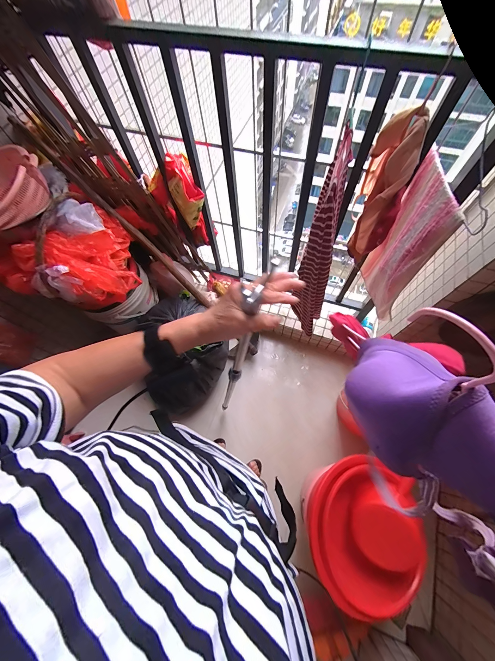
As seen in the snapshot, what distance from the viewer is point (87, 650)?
111 millimetres

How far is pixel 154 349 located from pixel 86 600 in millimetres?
226

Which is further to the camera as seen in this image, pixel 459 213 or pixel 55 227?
pixel 55 227

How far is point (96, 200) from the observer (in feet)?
3.02

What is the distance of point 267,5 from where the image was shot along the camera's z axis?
0.51 meters

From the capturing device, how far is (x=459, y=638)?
812 mm

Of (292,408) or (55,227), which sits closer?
(55,227)

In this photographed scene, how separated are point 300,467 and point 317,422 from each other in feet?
0.71

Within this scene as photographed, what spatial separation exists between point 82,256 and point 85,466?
83.3 cm

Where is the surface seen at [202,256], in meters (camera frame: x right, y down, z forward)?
(-0.258, -0.427, 1.420)

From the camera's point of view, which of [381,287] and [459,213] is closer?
[459,213]

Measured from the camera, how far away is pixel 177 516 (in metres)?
0.19

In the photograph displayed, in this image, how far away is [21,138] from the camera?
2.597ft

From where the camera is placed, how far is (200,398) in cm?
118.6

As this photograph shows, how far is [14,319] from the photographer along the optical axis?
100.5 cm

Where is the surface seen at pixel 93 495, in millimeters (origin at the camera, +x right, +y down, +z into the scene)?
(-100, 108, 160)

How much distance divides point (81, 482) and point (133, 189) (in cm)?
103.7

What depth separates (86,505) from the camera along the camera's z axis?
0.15 m

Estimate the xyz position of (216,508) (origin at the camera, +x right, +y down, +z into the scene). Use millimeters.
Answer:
(-28, 159, 221)

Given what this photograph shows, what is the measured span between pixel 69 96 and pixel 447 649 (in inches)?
82.34

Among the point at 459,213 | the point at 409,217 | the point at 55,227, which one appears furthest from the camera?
the point at 55,227

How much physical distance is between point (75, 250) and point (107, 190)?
296 millimetres

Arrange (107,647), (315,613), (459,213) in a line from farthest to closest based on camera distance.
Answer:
(315,613) > (459,213) > (107,647)
